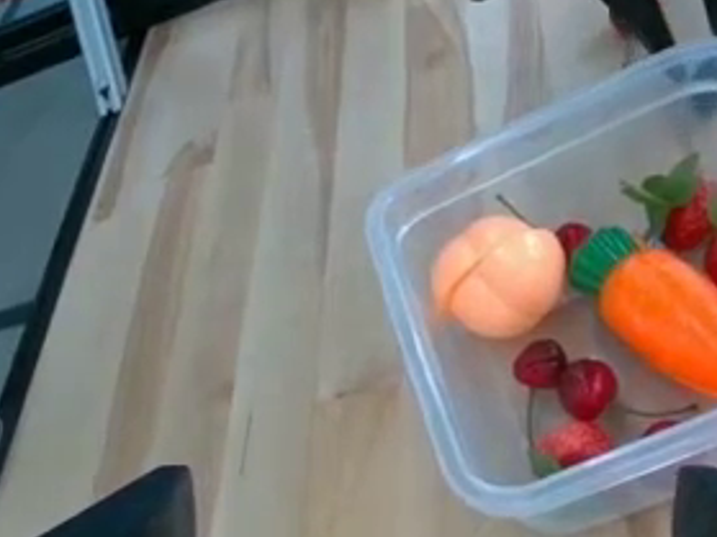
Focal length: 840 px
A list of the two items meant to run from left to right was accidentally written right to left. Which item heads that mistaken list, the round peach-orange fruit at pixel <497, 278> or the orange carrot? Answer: the orange carrot
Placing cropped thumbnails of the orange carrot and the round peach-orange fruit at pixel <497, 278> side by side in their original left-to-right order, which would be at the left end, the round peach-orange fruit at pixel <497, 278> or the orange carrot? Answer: the round peach-orange fruit
